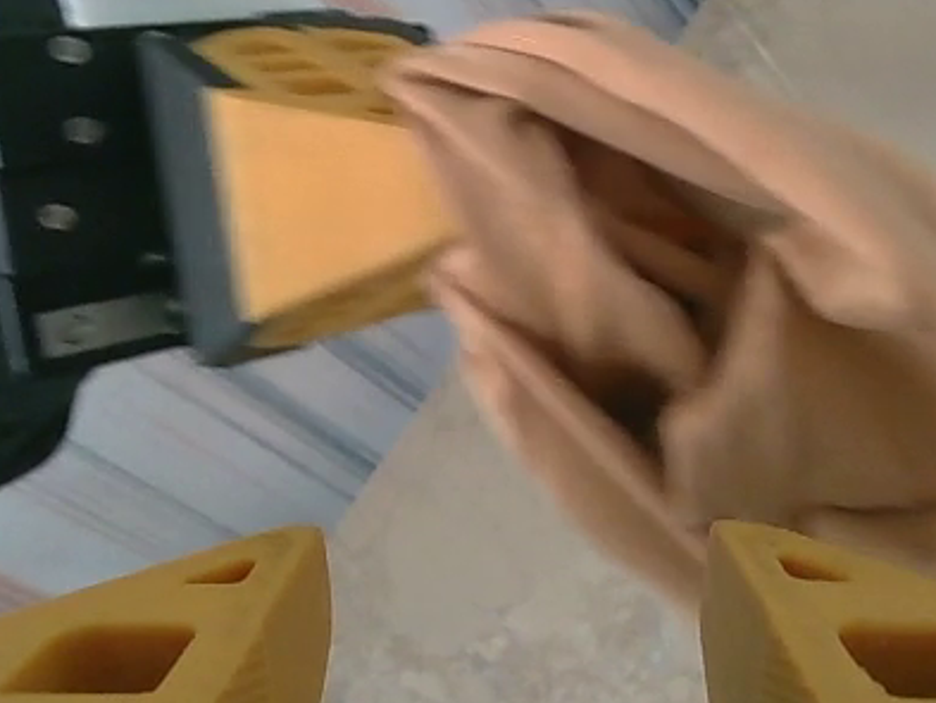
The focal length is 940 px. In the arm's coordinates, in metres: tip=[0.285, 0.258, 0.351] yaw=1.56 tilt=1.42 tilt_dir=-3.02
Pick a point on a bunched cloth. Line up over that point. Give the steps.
Bunched cloth: at (780, 356)
Spot straight below the gripper: below the picture
Error right in the picture ~ 0.024 m
Error up in the picture ~ 0.033 m
Picture right, in the arm's axes = (cos(yaw), sin(yaw)) = (cos(1.56), sin(1.56)) = (0.011, 1.000)
Picture up, in the arm's axes = (-sin(yaw), cos(yaw)) = (-1.000, 0.011)
Move = error right * picture right + error up * picture up = 0.024 * (0.011, 1.000) + 0.033 * (-1.000, 0.011) = (-0.033, 0.024) m
Target = tip + move = (0.285, 0.258) + (-0.033, 0.024) = (0.252, 0.282) m
Length of the move = sqrt((-0.033)**2 + 0.024**2) = 0.041 m
Lined up to begin with (within 0.02 m)? 0.041 >= 0.02, so no
